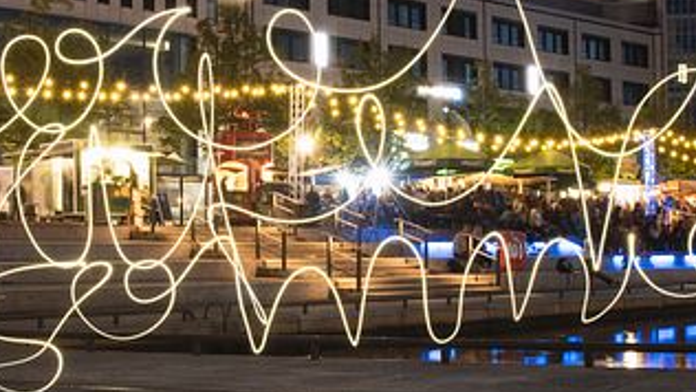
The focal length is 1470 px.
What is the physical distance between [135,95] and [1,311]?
133ft

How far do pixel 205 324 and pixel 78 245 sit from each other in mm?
11151

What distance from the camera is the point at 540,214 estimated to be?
44845 millimetres

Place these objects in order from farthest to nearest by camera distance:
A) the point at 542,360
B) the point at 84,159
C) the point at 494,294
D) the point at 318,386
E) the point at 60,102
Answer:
1. the point at 60,102
2. the point at 84,159
3. the point at 494,294
4. the point at 542,360
5. the point at 318,386

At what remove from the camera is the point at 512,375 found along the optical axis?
1559 centimetres

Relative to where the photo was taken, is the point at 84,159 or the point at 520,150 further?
the point at 520,150

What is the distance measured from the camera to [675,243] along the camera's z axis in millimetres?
44664

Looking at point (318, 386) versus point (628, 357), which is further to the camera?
point (628, 357)

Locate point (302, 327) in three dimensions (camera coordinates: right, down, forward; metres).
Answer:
(-0.84, 2.43, 27.59)

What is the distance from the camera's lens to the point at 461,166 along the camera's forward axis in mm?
44921

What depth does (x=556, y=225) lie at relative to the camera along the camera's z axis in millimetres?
43422

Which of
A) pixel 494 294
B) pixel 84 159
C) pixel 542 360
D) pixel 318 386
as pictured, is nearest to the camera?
pixel 318 386

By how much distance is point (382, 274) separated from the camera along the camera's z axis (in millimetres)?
35923

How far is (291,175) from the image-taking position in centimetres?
4476

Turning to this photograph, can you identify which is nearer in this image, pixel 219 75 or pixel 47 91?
pixel 47 91

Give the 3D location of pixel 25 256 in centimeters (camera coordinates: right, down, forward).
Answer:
(-762, 142, 3492)

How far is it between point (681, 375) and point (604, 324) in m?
19.6

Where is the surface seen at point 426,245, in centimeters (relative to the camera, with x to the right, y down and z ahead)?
(189, 119, 3563)

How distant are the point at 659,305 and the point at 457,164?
937 cm

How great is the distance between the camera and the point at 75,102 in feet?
188

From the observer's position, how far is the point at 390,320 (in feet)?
100

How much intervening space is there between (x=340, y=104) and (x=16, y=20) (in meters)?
15.3

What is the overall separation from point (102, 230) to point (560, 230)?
43.4 ft
